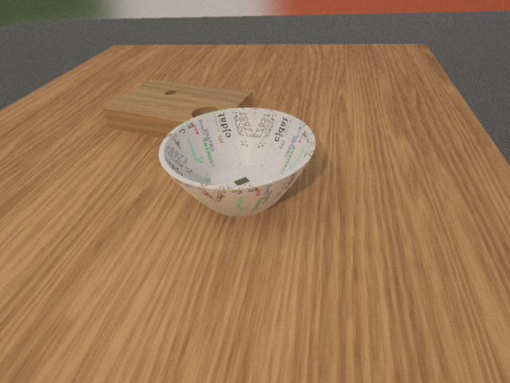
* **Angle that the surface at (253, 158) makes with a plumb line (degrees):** 32
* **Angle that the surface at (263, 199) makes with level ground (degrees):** 61
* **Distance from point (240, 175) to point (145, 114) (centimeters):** 15.6
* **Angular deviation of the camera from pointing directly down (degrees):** 51
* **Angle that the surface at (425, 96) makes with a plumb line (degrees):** 90
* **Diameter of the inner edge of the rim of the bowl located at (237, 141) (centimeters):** 12.7
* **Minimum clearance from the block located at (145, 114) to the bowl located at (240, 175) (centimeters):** 2.4
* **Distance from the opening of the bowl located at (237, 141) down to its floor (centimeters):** 5.0
